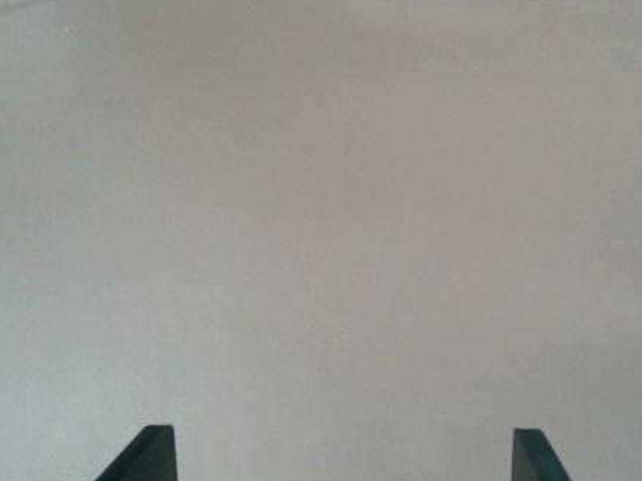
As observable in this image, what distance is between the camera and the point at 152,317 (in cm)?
37.2

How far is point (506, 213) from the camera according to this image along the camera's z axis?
36.6 centimetres

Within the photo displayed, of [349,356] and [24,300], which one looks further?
[24,300]

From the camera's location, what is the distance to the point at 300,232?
1.279ft

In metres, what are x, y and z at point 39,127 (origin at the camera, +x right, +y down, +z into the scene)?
(-0.238, -0.096, 0.511)

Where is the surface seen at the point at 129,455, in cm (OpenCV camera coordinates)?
(-4.4, 5.0, 13.7)

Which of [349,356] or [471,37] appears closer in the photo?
[349,356]

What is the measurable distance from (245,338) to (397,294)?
0.095 m

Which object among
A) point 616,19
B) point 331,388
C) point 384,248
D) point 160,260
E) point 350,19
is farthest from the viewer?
point 350,19

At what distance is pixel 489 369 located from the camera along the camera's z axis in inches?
12.14

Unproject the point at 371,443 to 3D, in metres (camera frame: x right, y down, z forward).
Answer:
(0.027, 0.107, 0.299)

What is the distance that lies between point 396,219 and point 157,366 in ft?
0.575

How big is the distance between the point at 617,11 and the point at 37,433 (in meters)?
0.530

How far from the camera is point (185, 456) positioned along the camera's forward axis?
12.41 inches

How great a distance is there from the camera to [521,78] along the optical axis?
0.438 metres

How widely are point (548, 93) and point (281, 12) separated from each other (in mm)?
267

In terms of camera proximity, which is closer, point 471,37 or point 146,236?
point 146,236

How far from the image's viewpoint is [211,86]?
1.648 feet

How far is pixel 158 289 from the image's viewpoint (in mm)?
385

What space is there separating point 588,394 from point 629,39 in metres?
0.311

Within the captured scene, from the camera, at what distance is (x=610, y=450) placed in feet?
0.889

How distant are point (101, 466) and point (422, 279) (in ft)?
0.685

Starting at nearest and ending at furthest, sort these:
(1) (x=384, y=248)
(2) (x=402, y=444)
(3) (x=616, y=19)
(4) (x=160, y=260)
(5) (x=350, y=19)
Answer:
1. (2) (x=402, y=444)
2. (1) (x=384, y=248)
3. (4) (x=160, y=260)
4. (3) (x=616, y=19)
5. (5) (x=350, y=19)
